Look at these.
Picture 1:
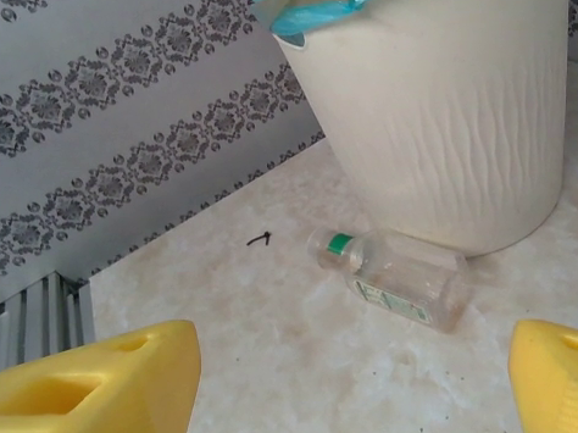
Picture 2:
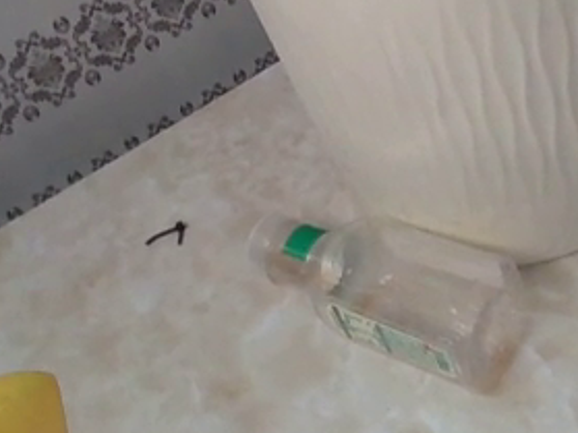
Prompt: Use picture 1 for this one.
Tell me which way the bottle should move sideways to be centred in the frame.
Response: Left.

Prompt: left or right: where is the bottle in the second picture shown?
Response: Right.

